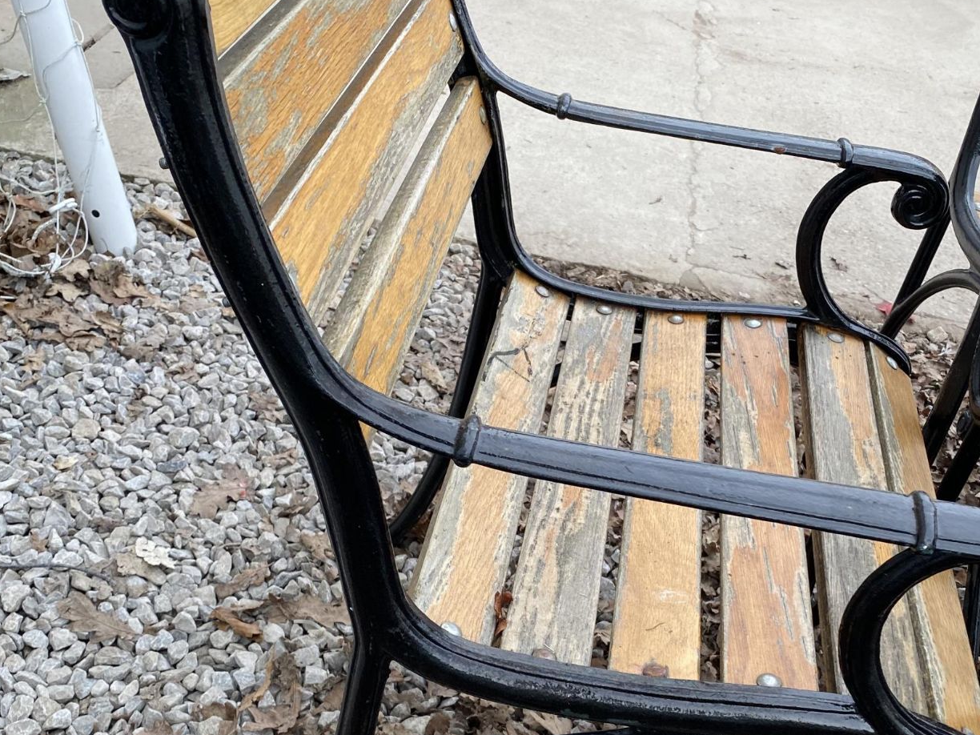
Operator: Width of the wooden seat slat located at <849, 465> please.
Robot: About 0.072 m, judging by the image.
Operator: which one is more distant the cast iron armrest located at <753, 497> or the wooden seat slat located at <849, 465>
Robot: The wooden seat slat, it's more distant.
